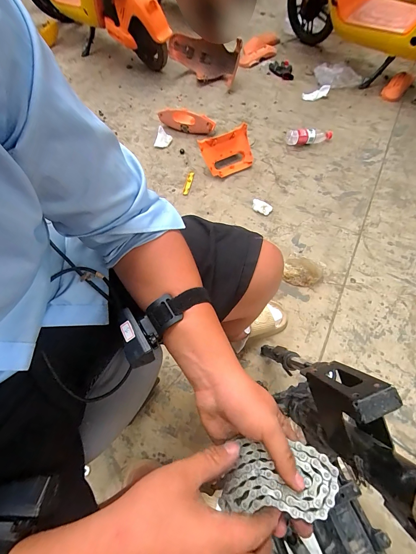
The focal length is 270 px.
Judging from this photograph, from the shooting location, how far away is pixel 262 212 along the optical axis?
1099 mm

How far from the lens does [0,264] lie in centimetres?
21.2

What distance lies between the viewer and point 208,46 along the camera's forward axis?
1464 millimetres

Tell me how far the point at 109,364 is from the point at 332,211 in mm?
1062

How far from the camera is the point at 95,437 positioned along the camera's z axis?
1.311ft

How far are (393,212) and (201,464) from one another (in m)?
1.232

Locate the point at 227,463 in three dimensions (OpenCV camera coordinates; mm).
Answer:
(19, 180, 259)

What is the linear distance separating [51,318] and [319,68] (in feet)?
6.464

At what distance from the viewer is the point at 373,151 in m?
1.285

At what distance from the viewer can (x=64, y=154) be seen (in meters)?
0.222

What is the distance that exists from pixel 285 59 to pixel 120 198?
1.834m

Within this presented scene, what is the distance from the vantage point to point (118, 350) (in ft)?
1.452

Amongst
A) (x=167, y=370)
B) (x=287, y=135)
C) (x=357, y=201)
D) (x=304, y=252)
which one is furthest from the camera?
(x=287, y=135)

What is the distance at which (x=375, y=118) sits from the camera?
1.407m

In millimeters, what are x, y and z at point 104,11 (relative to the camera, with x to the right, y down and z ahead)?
(-522, -1346, 1361)

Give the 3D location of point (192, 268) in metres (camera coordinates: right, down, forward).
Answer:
(-0.020, -0.011, 0.337)

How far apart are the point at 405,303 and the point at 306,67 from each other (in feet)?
5.059

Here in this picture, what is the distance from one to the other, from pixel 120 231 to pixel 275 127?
135.7 centimetres

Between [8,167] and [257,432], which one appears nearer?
[8,167]

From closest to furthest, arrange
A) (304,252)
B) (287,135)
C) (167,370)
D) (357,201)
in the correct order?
1. (167,370)
2. (304,252)
3. (357,201)
4. (287,135)

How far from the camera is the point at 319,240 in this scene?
1052 millimetres

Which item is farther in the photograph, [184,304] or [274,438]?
[184,304]
